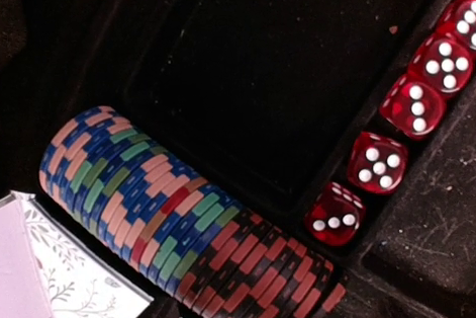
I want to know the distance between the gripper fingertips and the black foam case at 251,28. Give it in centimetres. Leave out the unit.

9.3

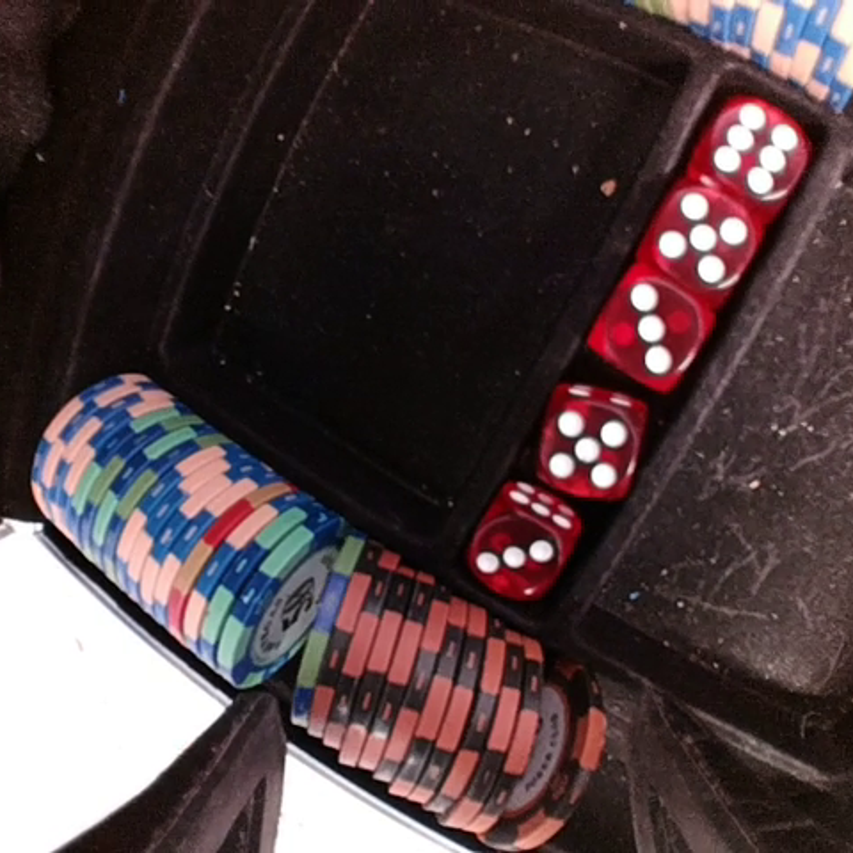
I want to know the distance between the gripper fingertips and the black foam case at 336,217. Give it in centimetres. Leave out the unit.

9.8

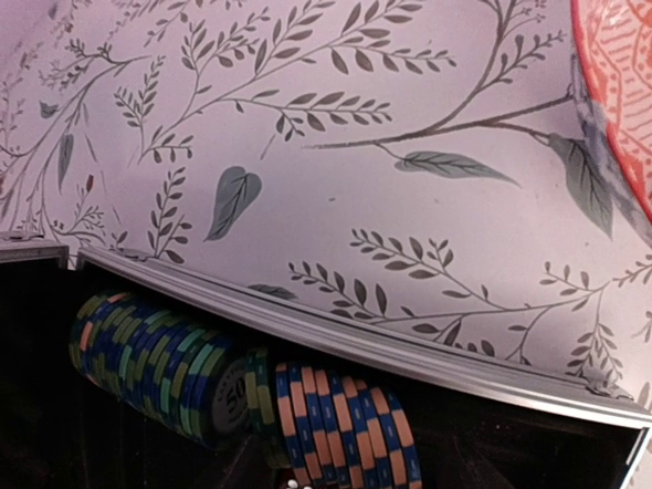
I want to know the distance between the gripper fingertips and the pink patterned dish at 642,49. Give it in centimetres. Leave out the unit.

15.9

